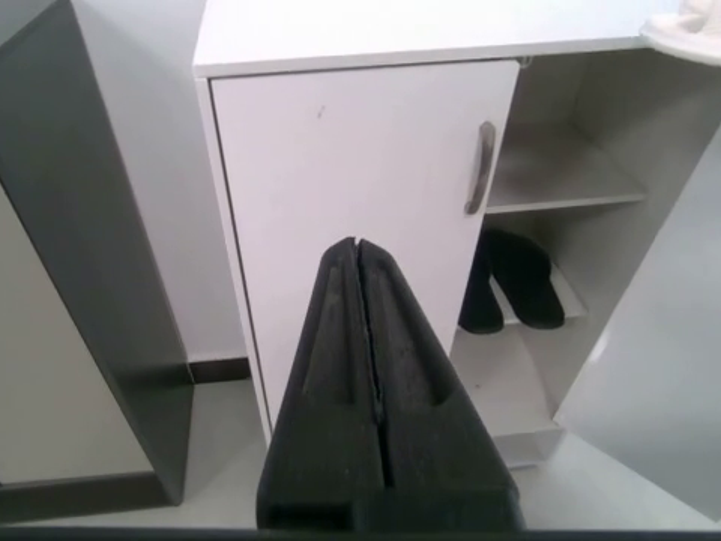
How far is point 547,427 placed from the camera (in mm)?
852

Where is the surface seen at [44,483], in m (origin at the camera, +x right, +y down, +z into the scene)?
(-0.505, 0.340, 0.731)

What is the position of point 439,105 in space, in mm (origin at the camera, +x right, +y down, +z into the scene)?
(66, -140, 426)

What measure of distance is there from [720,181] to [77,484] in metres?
0.963

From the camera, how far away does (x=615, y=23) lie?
1.464ft

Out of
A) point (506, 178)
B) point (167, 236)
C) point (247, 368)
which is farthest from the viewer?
point (247, 368)

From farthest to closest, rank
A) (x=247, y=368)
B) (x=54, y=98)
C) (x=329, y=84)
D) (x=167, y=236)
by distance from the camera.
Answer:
(x=247, y=368) → (x=167, y=236) → (x=54, y=98) → (x=329, y=84)

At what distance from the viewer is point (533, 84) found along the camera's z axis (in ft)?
2.399

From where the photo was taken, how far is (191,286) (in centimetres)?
87.9

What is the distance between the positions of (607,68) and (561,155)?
12.9 cm

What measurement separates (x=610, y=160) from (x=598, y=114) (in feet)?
0.237

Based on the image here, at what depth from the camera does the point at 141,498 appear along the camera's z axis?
2.709 ft

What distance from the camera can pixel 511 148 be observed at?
2.286 feet

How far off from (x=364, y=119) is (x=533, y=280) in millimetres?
474

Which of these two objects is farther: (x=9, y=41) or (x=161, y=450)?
(x=161, y=450)

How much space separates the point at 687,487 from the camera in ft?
2.473

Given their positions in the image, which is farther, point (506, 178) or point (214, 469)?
point (214, 469)

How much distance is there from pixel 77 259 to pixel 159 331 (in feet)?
1.070

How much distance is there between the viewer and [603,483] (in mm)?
945

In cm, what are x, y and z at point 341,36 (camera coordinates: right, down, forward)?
(-1.7, -19.7, 41.5)

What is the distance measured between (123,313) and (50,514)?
44.7 centimetres

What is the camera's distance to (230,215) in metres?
0.461

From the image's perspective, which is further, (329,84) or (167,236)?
(167,236)
